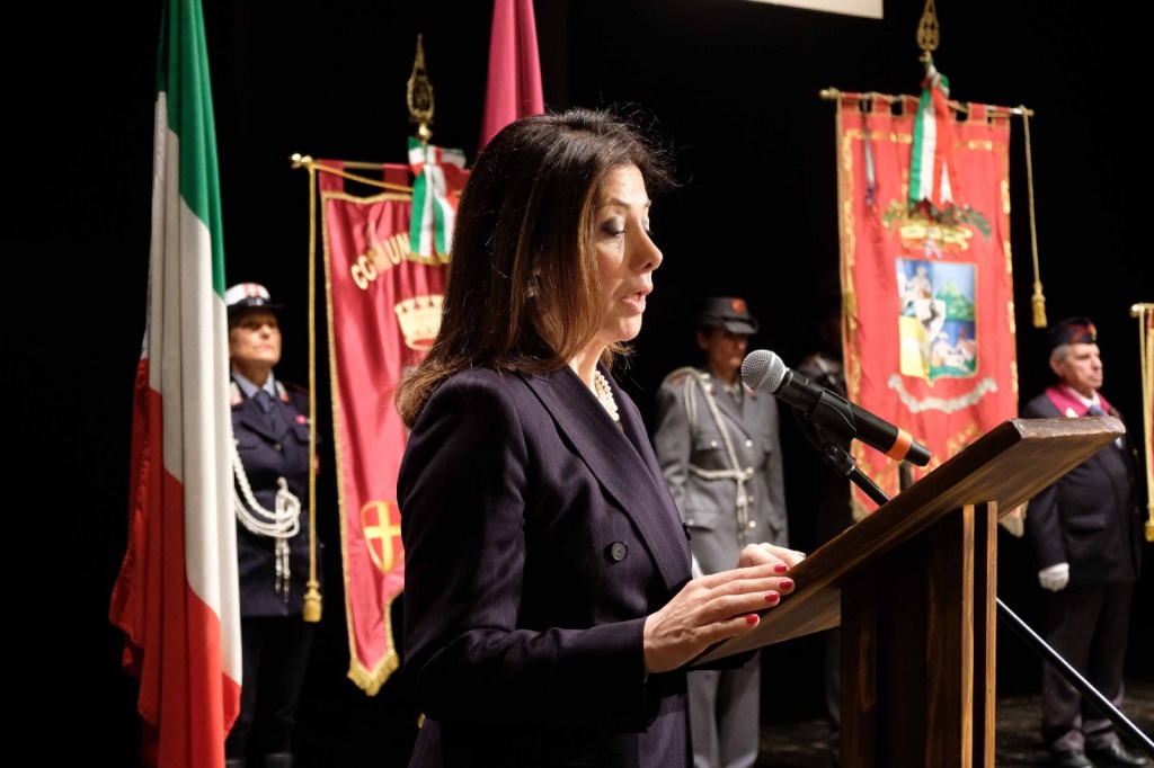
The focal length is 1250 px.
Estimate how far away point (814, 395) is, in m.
1.54
